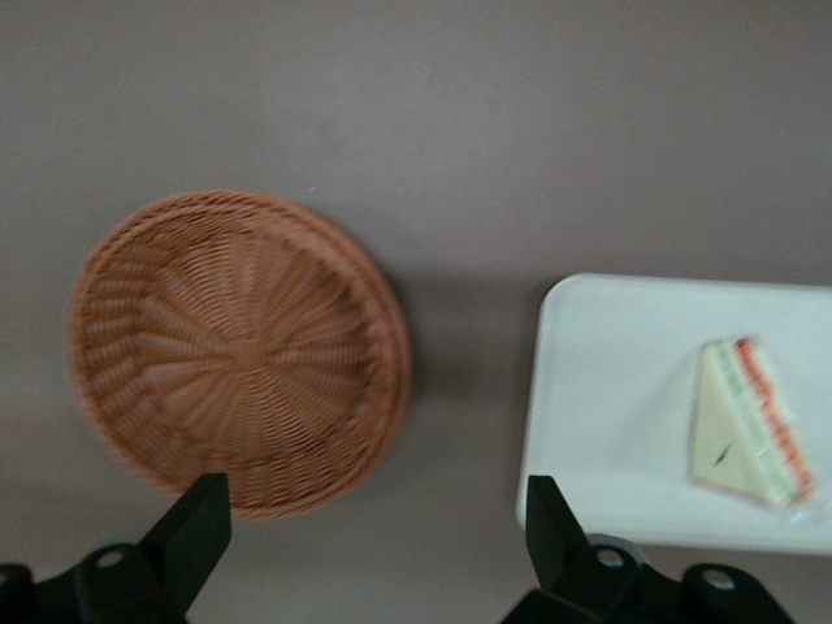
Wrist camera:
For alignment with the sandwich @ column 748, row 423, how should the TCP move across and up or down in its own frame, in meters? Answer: 0.284m right / 0.074m down
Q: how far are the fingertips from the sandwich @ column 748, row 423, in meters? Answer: 0.377m
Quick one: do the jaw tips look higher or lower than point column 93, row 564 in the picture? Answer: higher
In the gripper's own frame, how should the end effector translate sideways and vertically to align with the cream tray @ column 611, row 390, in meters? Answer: 0.195m right / 0.067m down
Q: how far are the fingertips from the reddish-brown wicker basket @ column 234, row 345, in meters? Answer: 0.338m
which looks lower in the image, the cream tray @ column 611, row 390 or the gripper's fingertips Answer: the gripper's fingertips
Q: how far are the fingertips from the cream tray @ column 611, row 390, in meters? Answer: 0.367m
